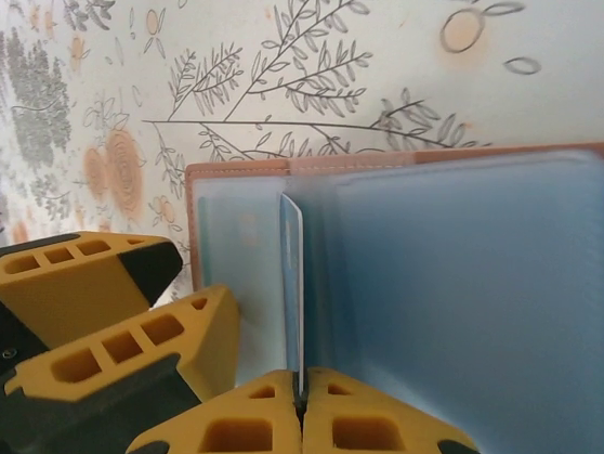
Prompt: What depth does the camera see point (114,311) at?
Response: 16.1 centimeters

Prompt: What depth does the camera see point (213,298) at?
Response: 13.4 centimeters

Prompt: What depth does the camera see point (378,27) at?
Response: 10.0 centimeters

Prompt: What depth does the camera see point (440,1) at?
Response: 8.8 centimeters

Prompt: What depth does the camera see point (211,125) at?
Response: 15.4 centimeters

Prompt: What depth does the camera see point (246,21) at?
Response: 13.2 centimeters

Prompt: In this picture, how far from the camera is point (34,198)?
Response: 36.7 centimeters

